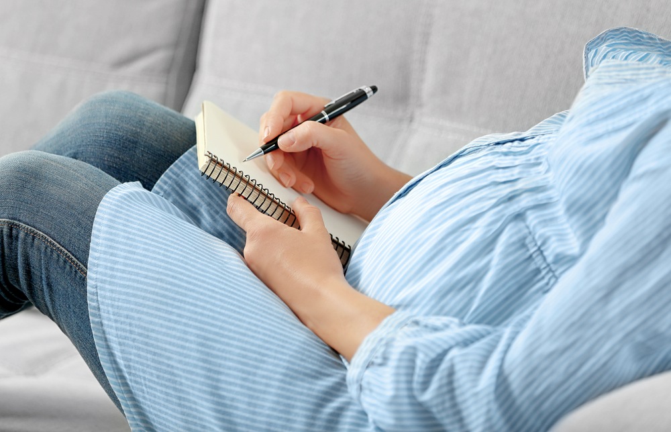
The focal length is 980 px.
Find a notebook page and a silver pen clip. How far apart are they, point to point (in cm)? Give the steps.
Notebook page: pixel (245, 143), depth ≈ 84.1 cm
Silver pen clip: pixel (349, 92), depth ≈ 92.3 cm
Gap in the image plane ≈ 10.6 cm
Depth gap = 92.3 − 84.1 = 8.2 cm
Total distance = √(gap in the image plane² + depth gap²) = √(10.6² + 8.2²) = 13.4 cm
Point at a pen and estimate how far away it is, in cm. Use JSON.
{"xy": [324, 115], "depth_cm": 86.6}
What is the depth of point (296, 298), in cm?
70.3
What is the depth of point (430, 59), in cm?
103.6
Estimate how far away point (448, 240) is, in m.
0.67
